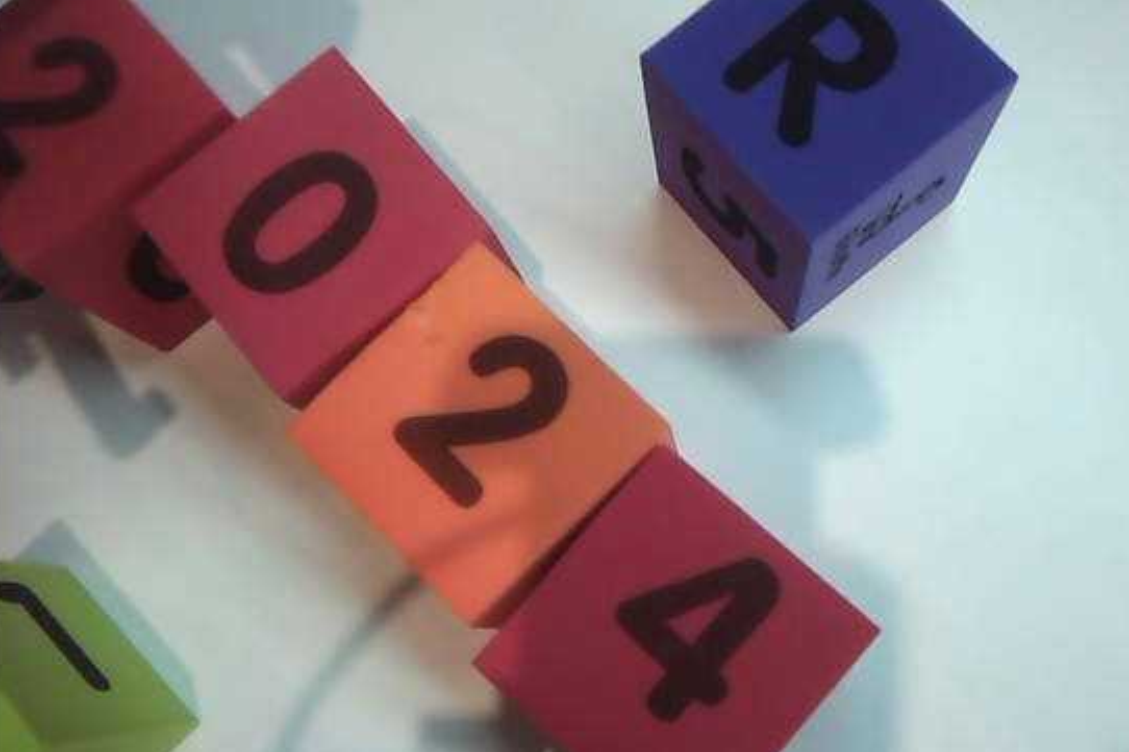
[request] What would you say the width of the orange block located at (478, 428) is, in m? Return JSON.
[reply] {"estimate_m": 0.05}
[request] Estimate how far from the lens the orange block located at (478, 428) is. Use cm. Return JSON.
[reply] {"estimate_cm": 17}
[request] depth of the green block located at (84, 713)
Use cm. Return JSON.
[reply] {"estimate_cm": 18}
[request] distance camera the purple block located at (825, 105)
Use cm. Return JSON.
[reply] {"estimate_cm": 18}
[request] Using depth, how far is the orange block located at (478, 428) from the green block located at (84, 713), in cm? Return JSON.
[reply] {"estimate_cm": 9}
